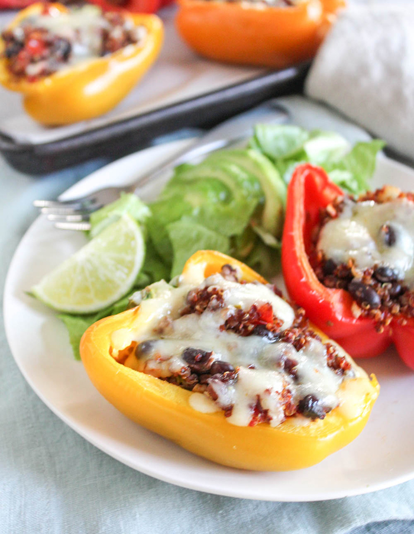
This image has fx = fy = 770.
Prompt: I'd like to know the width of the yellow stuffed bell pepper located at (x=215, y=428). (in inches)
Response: 2.7 inches

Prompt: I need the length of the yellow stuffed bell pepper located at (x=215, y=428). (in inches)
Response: 4.0 inches

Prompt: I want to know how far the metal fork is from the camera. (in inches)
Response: 16.6 inches

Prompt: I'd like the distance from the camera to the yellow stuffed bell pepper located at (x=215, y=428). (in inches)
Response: 10.7 inches

